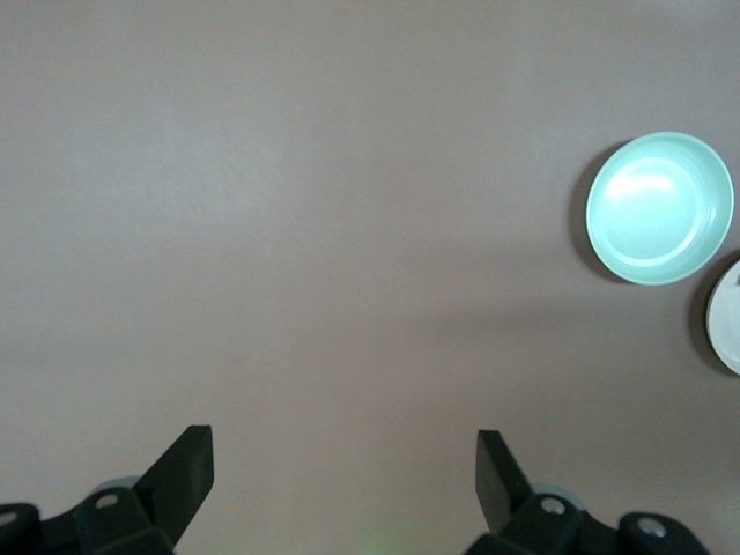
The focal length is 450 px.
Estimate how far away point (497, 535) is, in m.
0.09
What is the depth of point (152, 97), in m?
0.57
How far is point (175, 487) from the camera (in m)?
0.12
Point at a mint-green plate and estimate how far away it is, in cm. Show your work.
Pixel: (661, 197)
Edges: (660, 133), (660, 283)
Apparent size = 283 − 133 = 150 px
Actual size ≈ 20.0 cm
Depth = focal length × actual size ÷ apparent size = 450 × 20.0 ÷ 150 = 60.0 cm
